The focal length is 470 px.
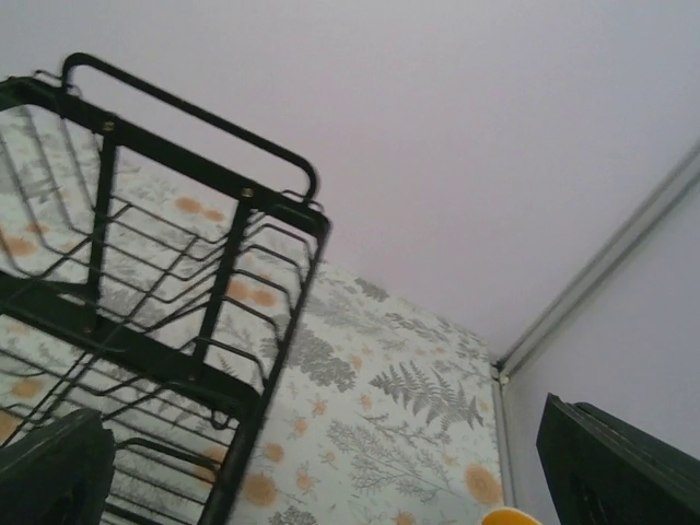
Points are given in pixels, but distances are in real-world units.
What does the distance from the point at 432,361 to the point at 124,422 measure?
1.306 feet

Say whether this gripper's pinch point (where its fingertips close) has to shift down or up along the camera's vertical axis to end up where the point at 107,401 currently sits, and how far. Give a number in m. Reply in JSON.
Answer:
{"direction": "down", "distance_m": 0.088}

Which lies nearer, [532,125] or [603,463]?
[603,463]

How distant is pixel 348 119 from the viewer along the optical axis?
61.6cm

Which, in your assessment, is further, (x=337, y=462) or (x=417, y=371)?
(x=417, y=371)

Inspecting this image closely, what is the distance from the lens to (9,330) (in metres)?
0.408

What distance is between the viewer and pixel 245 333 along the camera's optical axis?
1.759ft

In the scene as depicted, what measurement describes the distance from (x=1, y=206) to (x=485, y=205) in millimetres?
597

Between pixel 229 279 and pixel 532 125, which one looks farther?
pixel 532 125

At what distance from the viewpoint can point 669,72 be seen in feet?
1.729

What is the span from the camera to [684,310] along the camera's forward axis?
493mm

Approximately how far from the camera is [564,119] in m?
0.569

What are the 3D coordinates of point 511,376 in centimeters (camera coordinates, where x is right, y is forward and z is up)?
(24.6, 72.9, -17.5)

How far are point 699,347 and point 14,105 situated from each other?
1.920ft

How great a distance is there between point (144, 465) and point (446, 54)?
52.9 cm

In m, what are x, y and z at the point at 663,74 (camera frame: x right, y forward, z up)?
(0.342, 0.529, 0.205)

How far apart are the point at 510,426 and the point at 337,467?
0.956ft

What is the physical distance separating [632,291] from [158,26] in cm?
68.1

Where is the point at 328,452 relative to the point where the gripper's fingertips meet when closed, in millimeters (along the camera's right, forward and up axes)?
(-19, 366, -153)

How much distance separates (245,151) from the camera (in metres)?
0.664

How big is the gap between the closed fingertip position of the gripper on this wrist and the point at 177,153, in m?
0.231

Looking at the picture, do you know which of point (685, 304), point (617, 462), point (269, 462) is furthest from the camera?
point (685, 304)

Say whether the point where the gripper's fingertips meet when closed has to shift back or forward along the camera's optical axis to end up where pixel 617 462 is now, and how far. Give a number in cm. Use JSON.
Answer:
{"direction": "back", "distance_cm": 1.8}

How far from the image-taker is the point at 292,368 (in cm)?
52.6

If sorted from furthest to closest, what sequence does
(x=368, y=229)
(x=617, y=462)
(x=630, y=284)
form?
1. (x=368, y=229)
2. (x=630, y=284)
3. (x=617, y=462)

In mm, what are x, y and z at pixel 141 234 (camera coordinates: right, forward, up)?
(-266, 585, 36)

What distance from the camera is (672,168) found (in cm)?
57.5
